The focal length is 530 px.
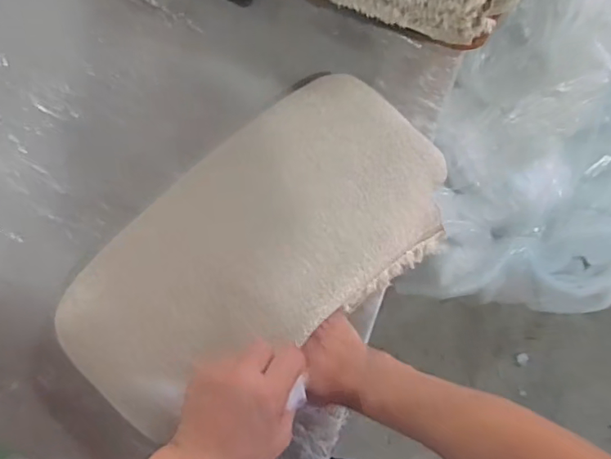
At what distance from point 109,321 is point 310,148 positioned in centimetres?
27.9

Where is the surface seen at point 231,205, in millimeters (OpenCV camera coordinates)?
(-81, -26, 589)

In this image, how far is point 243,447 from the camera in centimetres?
41.6

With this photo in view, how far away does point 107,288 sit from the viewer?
1.810ft

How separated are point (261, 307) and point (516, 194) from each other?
54.7 centimetres

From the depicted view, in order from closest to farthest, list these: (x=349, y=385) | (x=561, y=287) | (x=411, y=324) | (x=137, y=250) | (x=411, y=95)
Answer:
1. (x=349, y=385)
2. (x=137, y=250)
3. (x=411, y=95)
4. (x=561, y=287)
5. (x=411, y=324)

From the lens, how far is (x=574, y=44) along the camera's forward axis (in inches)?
29.77

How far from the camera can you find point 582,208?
37.27 inches

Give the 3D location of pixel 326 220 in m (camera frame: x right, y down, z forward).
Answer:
(0.023, -0.009, 0.568)

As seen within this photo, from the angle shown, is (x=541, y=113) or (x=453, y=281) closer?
(x=541, y=113)

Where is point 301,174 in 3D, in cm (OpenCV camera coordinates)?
(-0.4, -6.0, 58.8)

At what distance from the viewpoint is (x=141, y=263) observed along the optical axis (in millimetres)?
563

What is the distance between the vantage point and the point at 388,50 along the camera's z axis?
69.8 centimetres

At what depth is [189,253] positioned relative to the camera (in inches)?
22.30

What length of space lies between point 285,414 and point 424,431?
5.29 inches

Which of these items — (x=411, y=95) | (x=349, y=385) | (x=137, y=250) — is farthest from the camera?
(x=411, y=95)

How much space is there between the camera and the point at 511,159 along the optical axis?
33.28 inches

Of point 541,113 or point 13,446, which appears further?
point 541,113

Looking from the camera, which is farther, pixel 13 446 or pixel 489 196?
pixel 489 196

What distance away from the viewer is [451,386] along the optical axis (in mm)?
483

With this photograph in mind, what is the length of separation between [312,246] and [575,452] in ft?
0.988

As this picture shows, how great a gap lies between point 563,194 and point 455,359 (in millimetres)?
572

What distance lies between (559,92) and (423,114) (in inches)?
9.43
